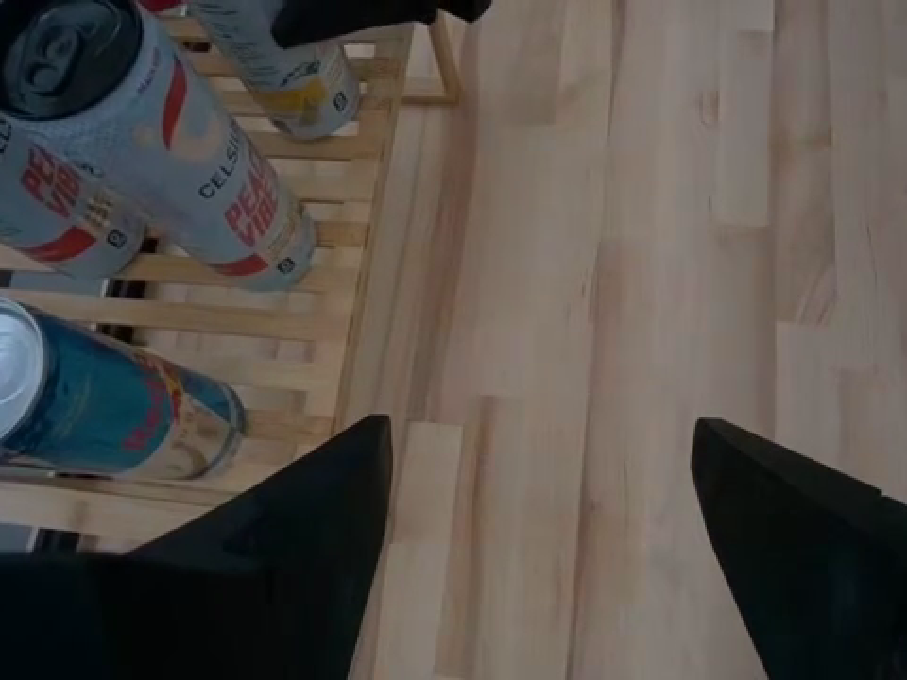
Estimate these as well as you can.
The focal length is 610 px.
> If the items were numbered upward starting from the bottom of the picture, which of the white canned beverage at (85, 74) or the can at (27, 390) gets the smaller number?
the can
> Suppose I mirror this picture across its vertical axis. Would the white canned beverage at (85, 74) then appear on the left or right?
right
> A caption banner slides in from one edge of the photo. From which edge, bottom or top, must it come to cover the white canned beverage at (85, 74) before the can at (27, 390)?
top
